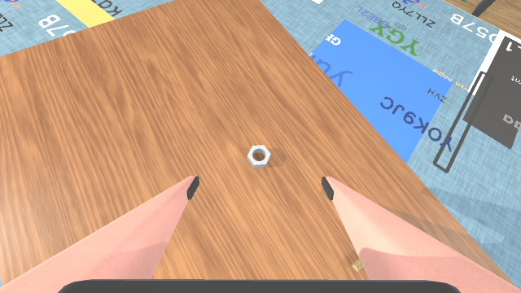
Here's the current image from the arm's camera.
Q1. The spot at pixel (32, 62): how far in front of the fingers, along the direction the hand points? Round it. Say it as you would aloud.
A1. thirteen centimetres

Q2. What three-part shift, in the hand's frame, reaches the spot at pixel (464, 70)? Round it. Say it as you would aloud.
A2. right twenty-six centimetres / up seven centimetres / forward seventeen centimetres

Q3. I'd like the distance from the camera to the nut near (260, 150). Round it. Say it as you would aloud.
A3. twenty-one centimetres

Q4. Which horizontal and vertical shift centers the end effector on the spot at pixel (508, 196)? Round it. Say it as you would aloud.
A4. right twenty-five centimetres / down five centimetres

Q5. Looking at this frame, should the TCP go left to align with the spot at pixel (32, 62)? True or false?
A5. true

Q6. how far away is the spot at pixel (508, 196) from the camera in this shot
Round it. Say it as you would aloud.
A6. twenty-one centimetres

